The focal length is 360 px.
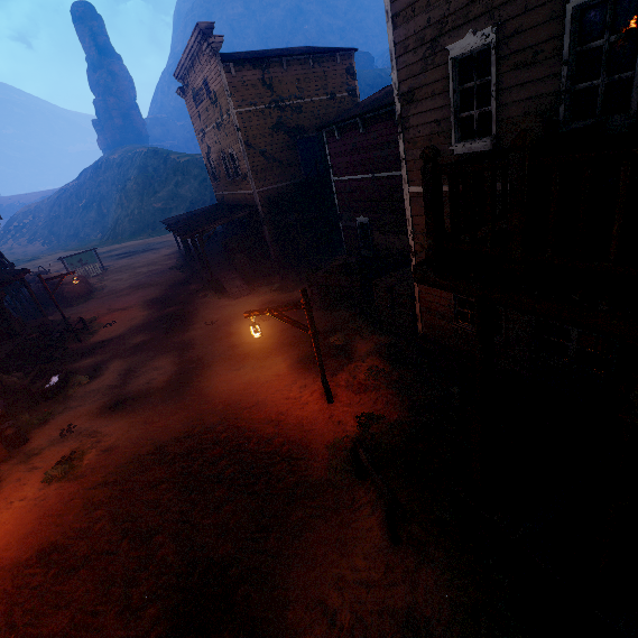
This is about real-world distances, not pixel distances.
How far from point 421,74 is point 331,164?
9711mm

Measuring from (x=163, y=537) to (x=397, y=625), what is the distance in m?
4.77

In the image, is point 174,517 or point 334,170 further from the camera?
point 334,170

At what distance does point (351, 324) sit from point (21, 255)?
253ft

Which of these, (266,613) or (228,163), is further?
(228,163)

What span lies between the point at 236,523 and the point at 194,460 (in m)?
2.47

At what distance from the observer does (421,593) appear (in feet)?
17.3

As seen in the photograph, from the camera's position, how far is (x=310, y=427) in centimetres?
918

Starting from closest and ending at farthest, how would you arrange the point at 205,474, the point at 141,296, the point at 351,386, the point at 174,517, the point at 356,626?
the point at 356,626 → the point at 174,517 → the point at 205,474 → the point at 351,386 → the point at 141,296

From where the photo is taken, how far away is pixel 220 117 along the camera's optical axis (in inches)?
834

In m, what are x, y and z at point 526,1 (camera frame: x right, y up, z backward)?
(2.89, 4.41, -4.96)

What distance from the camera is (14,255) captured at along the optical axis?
67.5m

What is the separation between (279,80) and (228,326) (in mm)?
13839

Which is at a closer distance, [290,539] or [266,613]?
[266,613]

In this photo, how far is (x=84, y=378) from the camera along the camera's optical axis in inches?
576

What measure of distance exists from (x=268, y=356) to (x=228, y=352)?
1948 mm

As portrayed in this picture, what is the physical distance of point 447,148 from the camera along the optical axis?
6.98 metres

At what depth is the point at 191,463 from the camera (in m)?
8.96

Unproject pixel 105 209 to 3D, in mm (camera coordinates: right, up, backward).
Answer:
(-39653, 20459, -69097)

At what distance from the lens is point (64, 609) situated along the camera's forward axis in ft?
20.8

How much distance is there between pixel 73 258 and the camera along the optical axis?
35059 millimetres

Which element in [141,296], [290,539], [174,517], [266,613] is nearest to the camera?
[266,613]

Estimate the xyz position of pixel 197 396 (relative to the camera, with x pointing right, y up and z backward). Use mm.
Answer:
(-3901, -2511, -11726)
